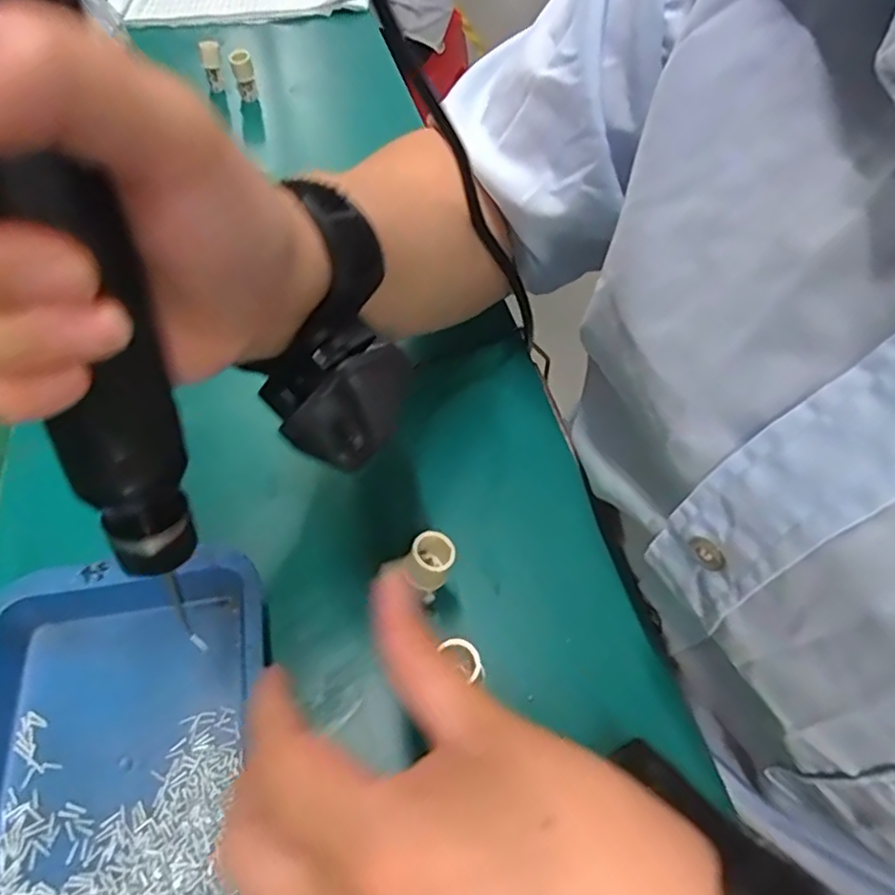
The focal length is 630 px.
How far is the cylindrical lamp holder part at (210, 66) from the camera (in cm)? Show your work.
Edges: (208, 39), (216, 93)
True span: about 5.2 cm
Span in the image = sqrt((216 - 208)^2 + (93 - 39)^2) = 55 px
Depth = focal length * true span / span in the image = 630 * 5.2 / 55 = 59.6 cm
